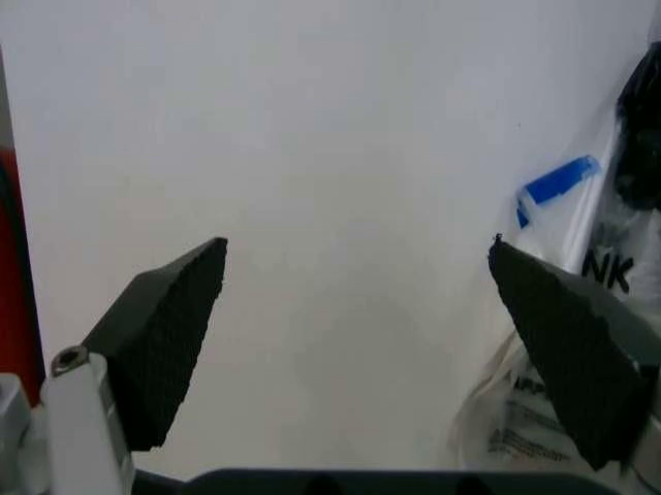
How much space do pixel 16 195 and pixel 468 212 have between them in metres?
0.641

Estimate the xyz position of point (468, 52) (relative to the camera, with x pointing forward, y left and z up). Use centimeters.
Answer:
(37.7, -15.8, 16.6)

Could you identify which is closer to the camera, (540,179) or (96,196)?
(540,179)

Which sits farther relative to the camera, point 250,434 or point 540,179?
point 250,434

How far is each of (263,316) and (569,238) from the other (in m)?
0.368

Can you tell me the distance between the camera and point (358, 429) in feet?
1.638

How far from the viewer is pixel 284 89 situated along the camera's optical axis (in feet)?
1.330

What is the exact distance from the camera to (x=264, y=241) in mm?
451

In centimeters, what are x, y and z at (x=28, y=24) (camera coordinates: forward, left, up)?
(42.1, 37.8, 21.1)

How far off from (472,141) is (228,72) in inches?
11.81

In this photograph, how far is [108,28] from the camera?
16.17 inches

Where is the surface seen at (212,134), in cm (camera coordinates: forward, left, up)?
(42.7, 14.8, 10.8)

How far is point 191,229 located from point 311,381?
0.766 feet

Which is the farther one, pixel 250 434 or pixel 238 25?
pixel 250 434

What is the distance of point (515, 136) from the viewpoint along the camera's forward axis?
1.282 ft

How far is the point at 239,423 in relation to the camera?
1.706 ft

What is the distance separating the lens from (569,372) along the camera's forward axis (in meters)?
0.086

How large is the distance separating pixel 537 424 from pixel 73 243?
26.33 inches

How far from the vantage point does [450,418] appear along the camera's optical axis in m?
0.476

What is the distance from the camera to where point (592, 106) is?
37.6cm

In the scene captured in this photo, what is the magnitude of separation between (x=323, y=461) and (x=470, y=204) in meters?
0.358
